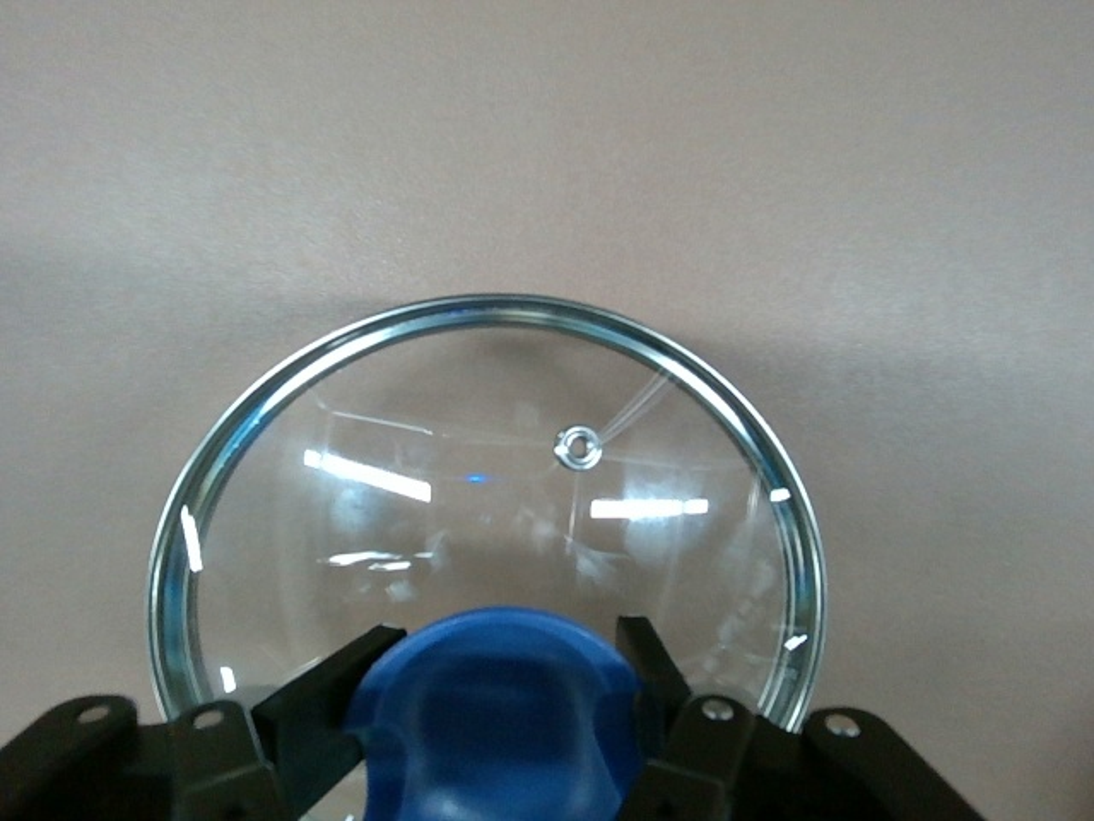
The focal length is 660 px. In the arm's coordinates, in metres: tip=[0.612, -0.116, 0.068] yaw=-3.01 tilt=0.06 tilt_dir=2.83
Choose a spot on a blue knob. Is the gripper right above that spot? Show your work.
Blue knob: at (496, 707)
Going straight down, the gripper lands at: (510, 668)
Error right in the picture: about -0.003 m
Error up in the picture: about 0.011 m, after correcting for the viewing angle (in raw pixels, the point is below the landing spot)
Picture right, in the arm's axes = (cos(yaw), sin(yaw)) = (cos(-3.01), sin(-3.01)) = (-0.991, -0.131)
Picture up, in the arm's axes = (-sin(yaw), cos(yaw)) = (0.131, -0.991)
Move = error right * picture right + error up * picture up = -0.003 * (-0.991, -0.131) + 0.011 * (0.131, -0.991) = (0.004, -0.011) m
Goal = tip + move = (0.612, -0.116) + (0.004, -0.011) = (0.616, -0.127) m
Distance to move = sqrt(0.004^2 + (-0.011)^2) = 0.012 m
Lined up (within 0.02 m)? 0.012 < 0.02, so yes
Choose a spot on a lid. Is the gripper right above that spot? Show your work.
Lid: at (513, 496)
Going straight down, the gripper lands at: (510, 668)
Error right in the picture: about 0.001 m
Error up in the picture: about 0.029 m
Picture right, in the arm's axes = (cos(yaw), sin(yaw)) = (cos(-3.01), sin(-3.01)) = (-0.991, -0.131)
Picture up, in the arm's axes = (-sin(yaw), cos(yaw)) = (0.131, -0.991)
Move = error right * picture right + error up * picture up = 0.001 * (-0.991, -0.131) + 0.029 * (0.131, -0.991) = (0.003, -0.029) m
Goal = tip + move = (0.612, -0.116) + (0.003, -0.029) = (0.615, -0.145) m
Distance to move = sqrt(0.003^2 + (-0.029)^2) = 0.029 m
Lined up (within 0.02 m)? 0.029 >= 0.02, so no
